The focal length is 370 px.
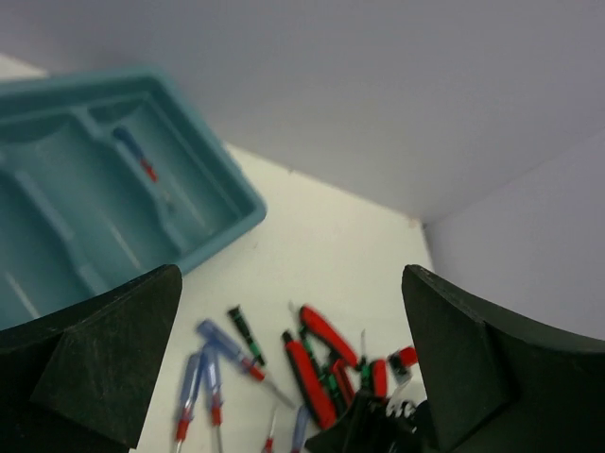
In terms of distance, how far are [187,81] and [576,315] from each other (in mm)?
844

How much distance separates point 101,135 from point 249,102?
9.64 inches

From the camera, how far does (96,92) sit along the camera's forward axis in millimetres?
497

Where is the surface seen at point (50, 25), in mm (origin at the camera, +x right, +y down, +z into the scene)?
(-342, -277, 490)

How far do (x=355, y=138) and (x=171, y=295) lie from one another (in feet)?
2.103

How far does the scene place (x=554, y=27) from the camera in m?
0.557

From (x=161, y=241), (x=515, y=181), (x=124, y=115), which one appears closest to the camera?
(x=161, y=241)

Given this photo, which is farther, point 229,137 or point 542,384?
point 229,137

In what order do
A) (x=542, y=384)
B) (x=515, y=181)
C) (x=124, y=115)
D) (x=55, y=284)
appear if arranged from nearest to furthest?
(x=542, y=384)
(x=55, y=284)
(x=124, y=115)
(x=515, y=181)

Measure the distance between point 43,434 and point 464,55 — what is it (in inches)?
26.69

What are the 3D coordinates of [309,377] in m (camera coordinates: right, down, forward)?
(0.007, 0.224, 0.564)

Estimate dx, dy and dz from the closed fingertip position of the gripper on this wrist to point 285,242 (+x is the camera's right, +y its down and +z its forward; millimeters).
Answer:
(-30, 4, 533)

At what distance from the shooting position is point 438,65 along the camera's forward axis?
1.961 feet

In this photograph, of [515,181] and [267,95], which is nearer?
[267,95]

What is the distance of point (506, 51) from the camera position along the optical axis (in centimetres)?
58.5

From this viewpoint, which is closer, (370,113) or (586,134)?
(370,113)

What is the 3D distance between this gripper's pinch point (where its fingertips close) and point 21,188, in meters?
0.385

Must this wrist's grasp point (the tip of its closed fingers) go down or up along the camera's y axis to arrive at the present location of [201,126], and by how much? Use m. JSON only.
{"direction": "up", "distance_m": 0.175}

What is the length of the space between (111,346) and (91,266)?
0.372 metres

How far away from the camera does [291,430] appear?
1.734 ft

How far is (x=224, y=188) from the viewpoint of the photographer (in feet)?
1.875

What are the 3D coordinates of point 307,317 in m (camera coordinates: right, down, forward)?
(0.004, 0.143, 0.612)

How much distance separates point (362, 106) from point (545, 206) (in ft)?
1.637

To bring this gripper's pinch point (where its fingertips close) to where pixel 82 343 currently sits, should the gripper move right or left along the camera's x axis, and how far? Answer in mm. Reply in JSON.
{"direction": "left", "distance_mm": 46}

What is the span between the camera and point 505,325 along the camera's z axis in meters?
0.082

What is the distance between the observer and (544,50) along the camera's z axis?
59.0 cm

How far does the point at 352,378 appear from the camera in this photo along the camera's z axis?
2.088 feet
